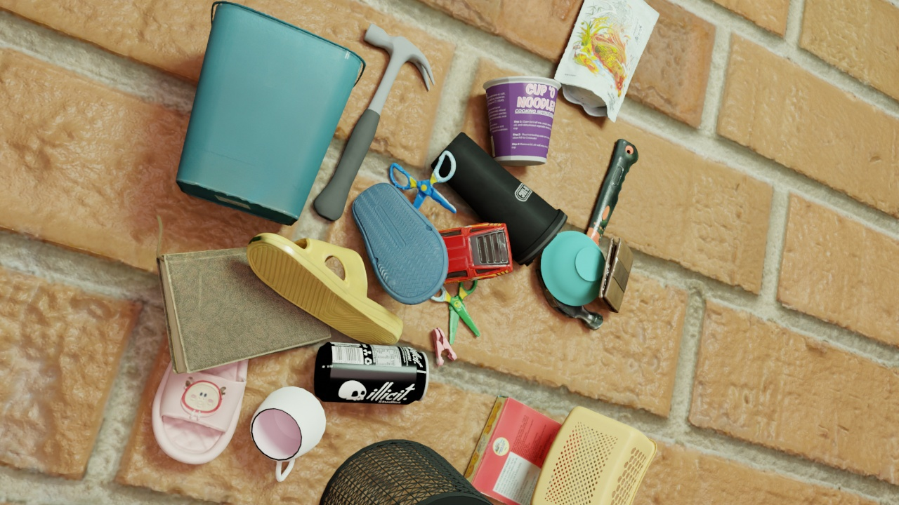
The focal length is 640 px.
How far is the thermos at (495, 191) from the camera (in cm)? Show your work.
Edge pixels: (440, 154), (546, 245)
Actual size parallel to the image plane ≈ 21.4 cm
Size in pixels = √((546 - 440)² + (245 - 154)²) = 140 px
Depth = focal length · actual size / size in pixels = 640 · 21.4 / 140 = 97.8 cm
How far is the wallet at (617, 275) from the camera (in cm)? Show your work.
Edge pixels: (623, 240), (610, 310)
Actual size parallel to the image plane ≈ 11.3 cm
Size in pixels = √((623 - 610)² + (310 - 240)²) = 71 px
Depth = focal length · actual size / size in pixels = 640 · 11.3 / 71 = 101.9 cm
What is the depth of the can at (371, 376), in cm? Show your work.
Edge pixels: (314, 371), (428, 376)
Actual size parallel to the image plane ≈ 15.7 cm
Size in pixels = √((428 - 314)² + (376 - 371)²) = 114 px
Depth = focal length · actual size / size in pixels = 640 · 15.7 / 114 = 88.1 cm
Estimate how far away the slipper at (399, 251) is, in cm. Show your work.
Edge pixels: (372, 185), (429, 298)
Actual size parallel to the image plane ≈ 17.9 cm
Size in pixels = √((429 - 372)² + (298 - 185)²) = 127 px
Depth = focal length · actual size / size in pixels = 640 · 17.9 / 127 = 90.2 cm
